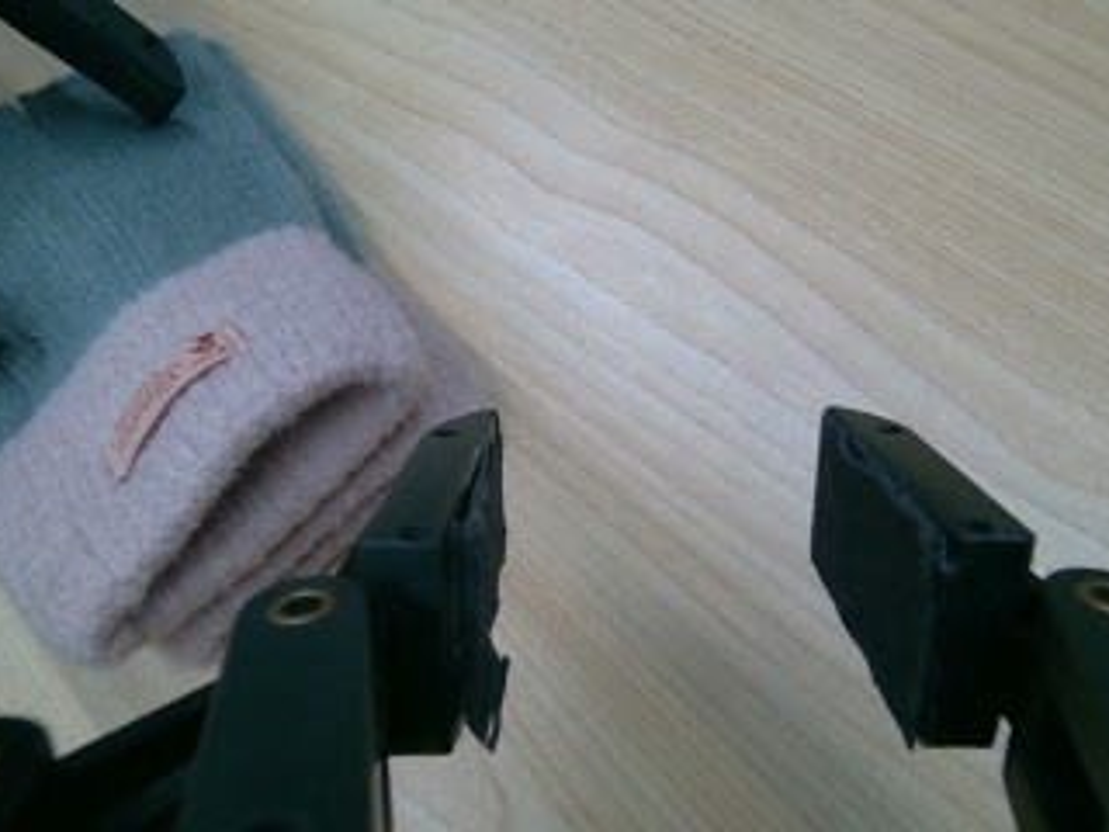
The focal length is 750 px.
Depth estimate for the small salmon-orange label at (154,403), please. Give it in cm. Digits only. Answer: 12.9
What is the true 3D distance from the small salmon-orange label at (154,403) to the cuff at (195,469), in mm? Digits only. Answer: 18
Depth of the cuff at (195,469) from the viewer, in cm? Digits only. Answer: 12.1
